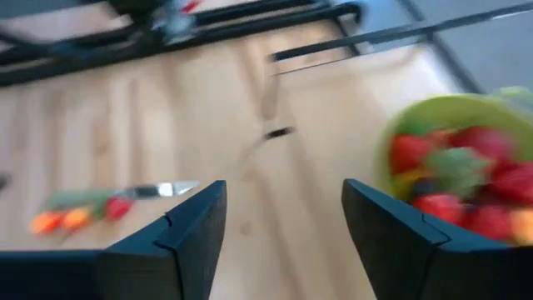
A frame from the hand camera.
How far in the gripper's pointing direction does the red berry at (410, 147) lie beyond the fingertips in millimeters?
Roughly 107 millimetres.
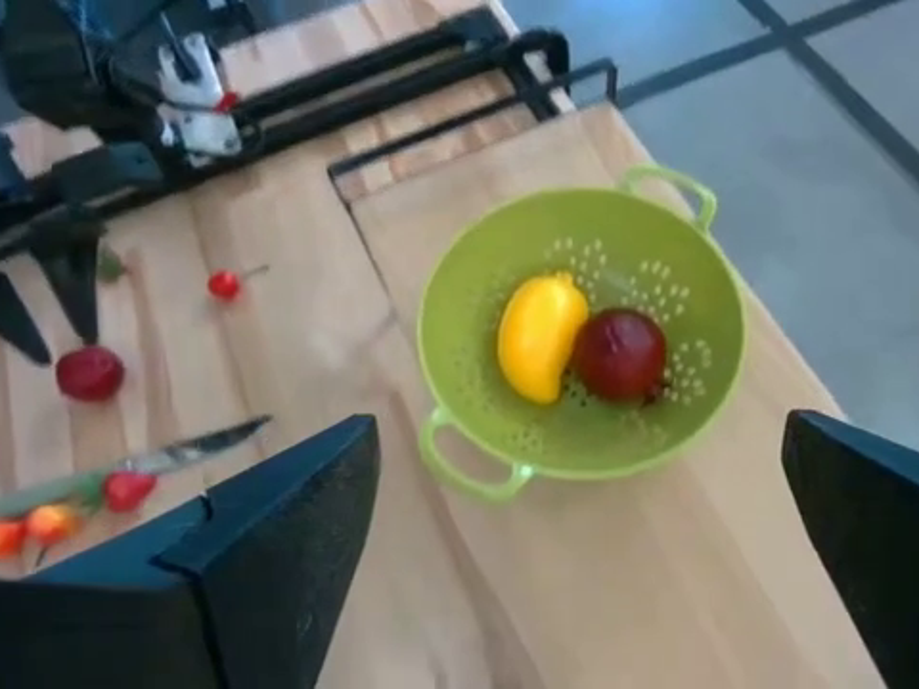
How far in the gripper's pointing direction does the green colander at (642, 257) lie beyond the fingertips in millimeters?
Roughly 235 millimetres.
